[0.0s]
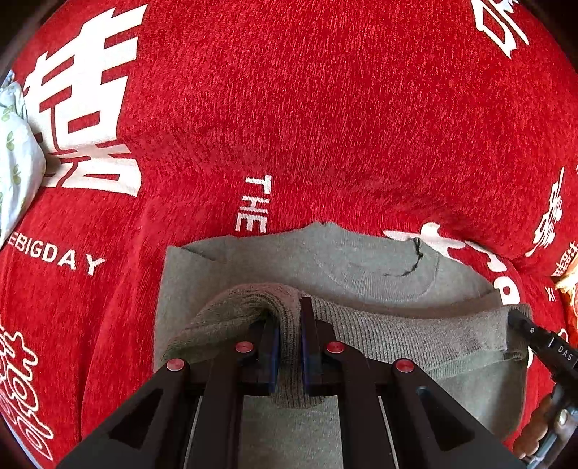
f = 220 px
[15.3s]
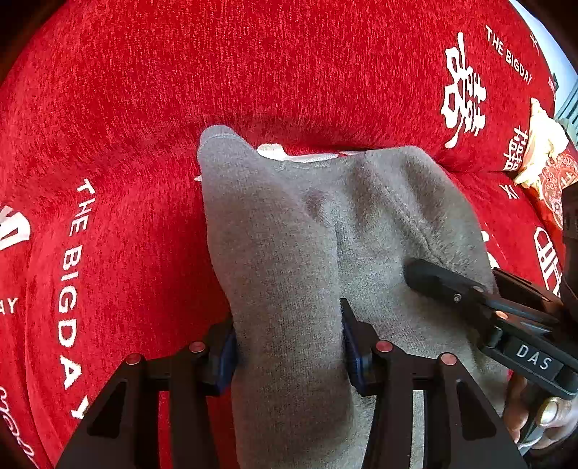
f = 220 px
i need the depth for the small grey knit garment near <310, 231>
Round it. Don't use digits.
Eleven centimetres.
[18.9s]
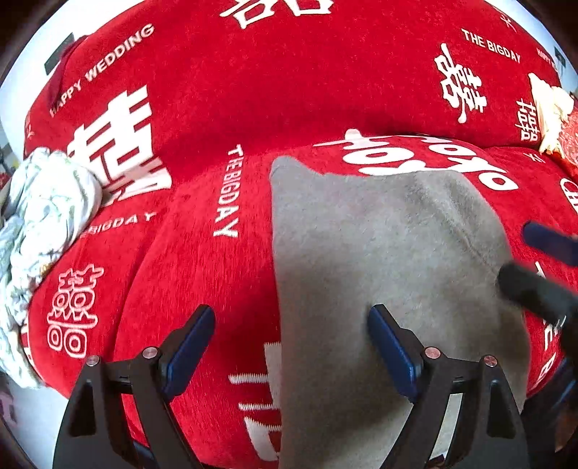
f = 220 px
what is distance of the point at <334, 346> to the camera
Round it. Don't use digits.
Eleven centimetres.
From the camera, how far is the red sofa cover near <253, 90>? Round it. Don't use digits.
Thirty-two centimetres.
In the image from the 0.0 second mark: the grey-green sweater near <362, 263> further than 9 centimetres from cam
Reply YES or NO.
YES.
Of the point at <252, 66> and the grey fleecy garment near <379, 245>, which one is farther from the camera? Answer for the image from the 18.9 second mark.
The point at <252, 66>.
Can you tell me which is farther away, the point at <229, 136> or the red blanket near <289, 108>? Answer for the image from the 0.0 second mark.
The point at <229, 136>.
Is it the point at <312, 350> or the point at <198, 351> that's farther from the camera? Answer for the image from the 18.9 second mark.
The point at <312, 350>.
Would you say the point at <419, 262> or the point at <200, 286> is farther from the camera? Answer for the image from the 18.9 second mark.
The point at <200, 286>.
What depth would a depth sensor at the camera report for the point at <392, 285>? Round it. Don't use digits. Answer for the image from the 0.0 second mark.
Twenty-one centimetres.
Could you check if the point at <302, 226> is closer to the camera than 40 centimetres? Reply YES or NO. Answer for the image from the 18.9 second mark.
YES.
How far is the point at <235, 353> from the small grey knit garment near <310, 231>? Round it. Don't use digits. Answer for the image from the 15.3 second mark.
Seven centimetres.
